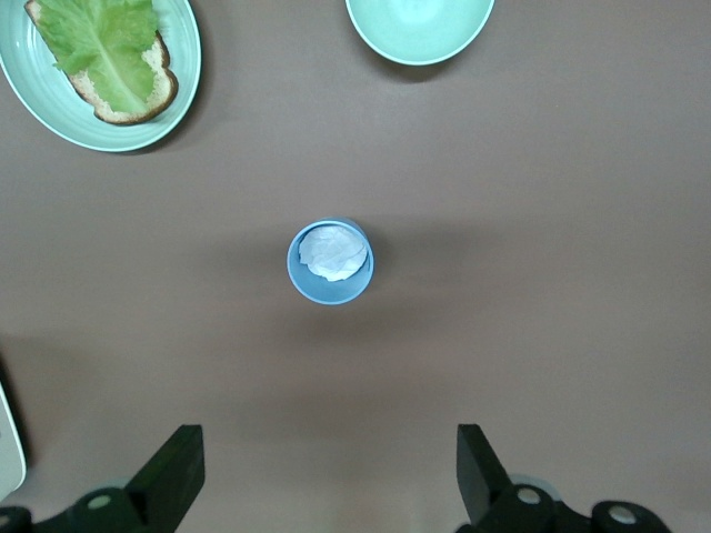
In this picture, how far from the camera is the cup at column 331, row 263? Depth: 44.7 cm.
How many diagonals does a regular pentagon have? A regular pentagon has five diagonals.
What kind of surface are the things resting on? They are on a plain, smooth, greyish-brown surface.
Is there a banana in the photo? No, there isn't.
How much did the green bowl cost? Can't tell from the photo.
What's the range from the camera to the surface at column 149, row 110? It's about 43.4 cm away.
Where along the depth axis is the surface at column 392, row 406, counting from the camera? Maybe 54.9 cm.
Give the depth of the surface at column 524, row 153 relative to the camera. It's roughly 46.3 cm from the lens.
